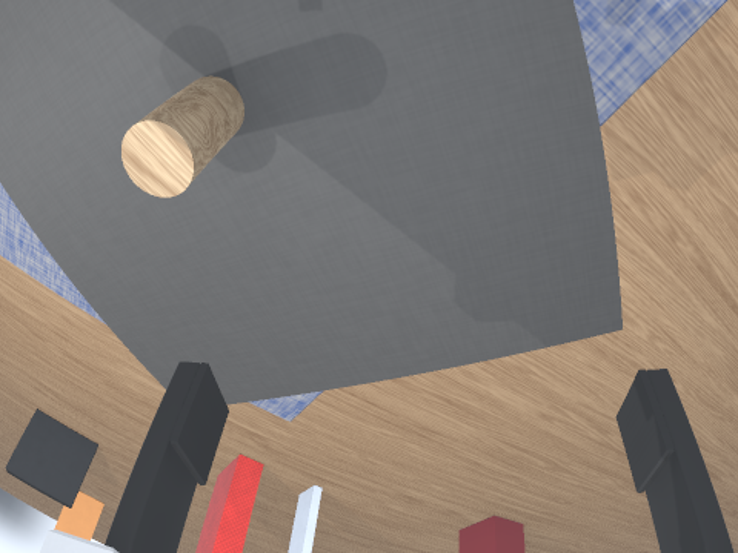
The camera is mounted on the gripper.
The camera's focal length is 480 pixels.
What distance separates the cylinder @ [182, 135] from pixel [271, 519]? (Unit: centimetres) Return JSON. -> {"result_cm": 233.5}
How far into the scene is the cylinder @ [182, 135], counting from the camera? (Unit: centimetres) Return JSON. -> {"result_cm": 17.9}
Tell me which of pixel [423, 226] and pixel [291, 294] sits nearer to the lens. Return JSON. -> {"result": "pixel [423, 226]"}
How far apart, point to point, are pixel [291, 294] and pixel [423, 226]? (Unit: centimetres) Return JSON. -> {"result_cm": 10.0}
